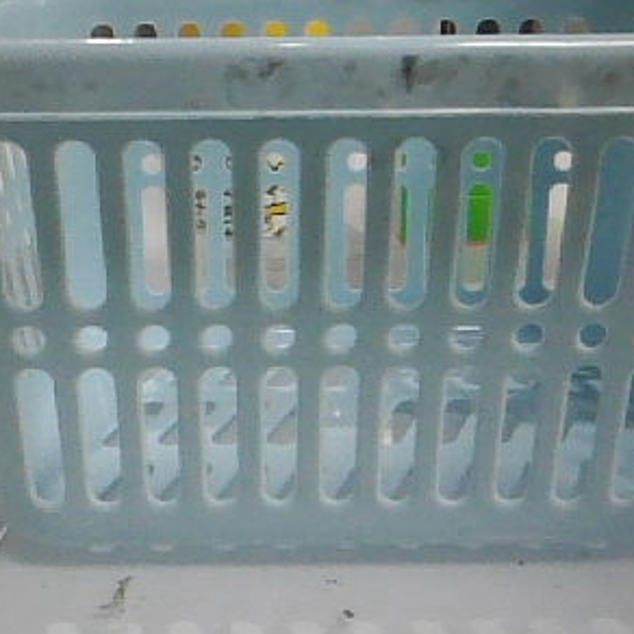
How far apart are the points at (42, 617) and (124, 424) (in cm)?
6.9
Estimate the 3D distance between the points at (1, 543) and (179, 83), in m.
0.194
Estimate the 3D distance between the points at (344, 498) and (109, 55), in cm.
16.6
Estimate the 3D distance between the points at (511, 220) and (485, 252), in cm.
1.2
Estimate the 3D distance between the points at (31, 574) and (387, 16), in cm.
27.9
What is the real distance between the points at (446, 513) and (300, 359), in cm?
7.6
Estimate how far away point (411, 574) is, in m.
0.365
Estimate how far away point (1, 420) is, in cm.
34.3
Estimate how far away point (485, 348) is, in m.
0.326
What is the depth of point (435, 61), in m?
0.267
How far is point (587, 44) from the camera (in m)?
0.268
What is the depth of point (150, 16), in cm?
47.4
